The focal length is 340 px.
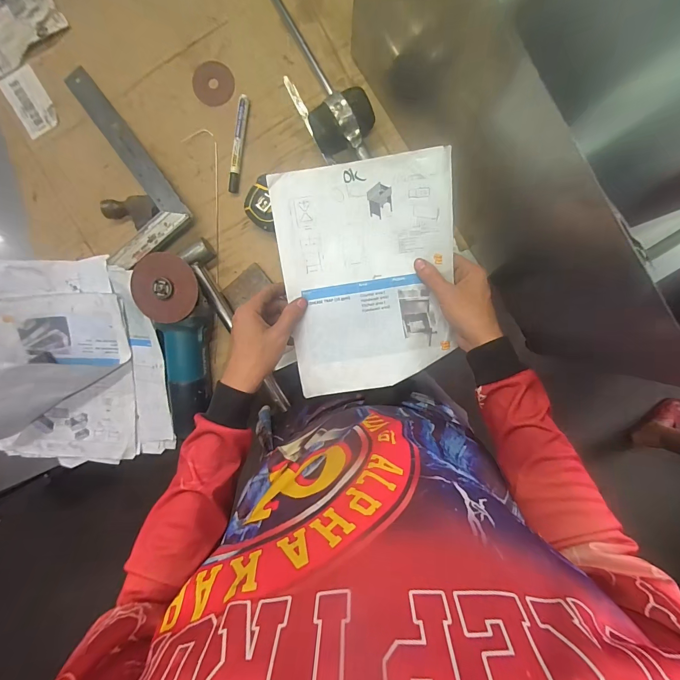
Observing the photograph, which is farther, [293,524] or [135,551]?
[135,551]

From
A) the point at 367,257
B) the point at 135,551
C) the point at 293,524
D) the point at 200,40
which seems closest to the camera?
the point at 293,524

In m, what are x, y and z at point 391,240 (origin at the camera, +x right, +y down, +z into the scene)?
(0.065, -0.126, 0.428)

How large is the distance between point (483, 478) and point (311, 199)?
14.69 inches

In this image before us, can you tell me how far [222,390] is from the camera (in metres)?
0.380

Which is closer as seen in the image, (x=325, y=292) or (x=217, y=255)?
(x=325, y=292)

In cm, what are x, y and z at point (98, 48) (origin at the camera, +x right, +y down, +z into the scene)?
(-36.9, -44.6, 51.8)

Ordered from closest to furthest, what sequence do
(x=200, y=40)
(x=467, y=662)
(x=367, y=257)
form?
(x=467, y=662) → (x=367, y=257) → (x=200, y=40)

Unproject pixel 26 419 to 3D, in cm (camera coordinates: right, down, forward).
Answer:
(-51.9, 13.2, 56.0)

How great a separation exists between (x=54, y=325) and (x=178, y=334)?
0.777 ft

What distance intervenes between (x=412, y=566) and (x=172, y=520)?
0.874 ft

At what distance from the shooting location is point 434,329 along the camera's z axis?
0.438 meters

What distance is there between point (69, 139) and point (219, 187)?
246mm

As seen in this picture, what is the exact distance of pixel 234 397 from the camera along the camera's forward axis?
387mm

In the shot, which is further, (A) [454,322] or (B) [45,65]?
(B) [45,65]

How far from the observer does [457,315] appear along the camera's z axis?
401 mm

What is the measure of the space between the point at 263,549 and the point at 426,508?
0.347 ft

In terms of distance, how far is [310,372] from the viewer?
0.437 metres

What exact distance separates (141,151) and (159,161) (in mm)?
31

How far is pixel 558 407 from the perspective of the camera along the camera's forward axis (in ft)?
4.681

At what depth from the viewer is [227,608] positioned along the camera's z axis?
174mm

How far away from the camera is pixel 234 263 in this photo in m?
0.557

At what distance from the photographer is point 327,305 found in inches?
17.08
